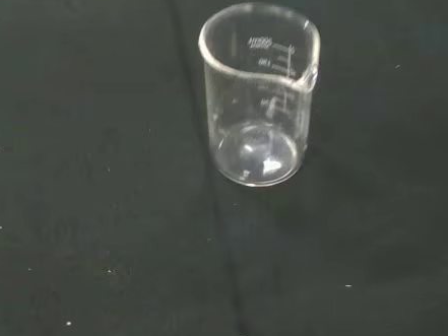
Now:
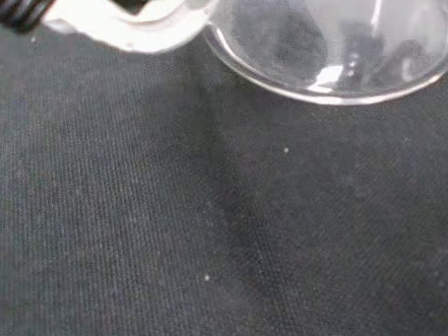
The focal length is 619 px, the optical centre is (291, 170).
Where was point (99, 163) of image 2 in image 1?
[178, 203]
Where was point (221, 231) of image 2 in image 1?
[214, 227]
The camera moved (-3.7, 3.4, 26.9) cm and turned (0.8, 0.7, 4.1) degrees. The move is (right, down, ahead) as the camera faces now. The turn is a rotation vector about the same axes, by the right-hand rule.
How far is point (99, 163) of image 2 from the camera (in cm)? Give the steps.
In image 1: (178, 203)
Lens distortion: small
Without the rotation = (178, 203) rotated by (-0.8, -0.7, -4.1) degrees = (173, 220)
Shift in x = 173 − 99 = 74 px
Pixels from centre = 173 − 291 = -118 px
Depth = (focal length × move right − pixels from centre × move ahead) ÷ shift = (619 × (-3.7) − (-118) × 26.9) ÷ 74 = (-2290.3 − (-3174.2)) ÷ 74 = 883.9 ÷ 74 = 11.9 cm
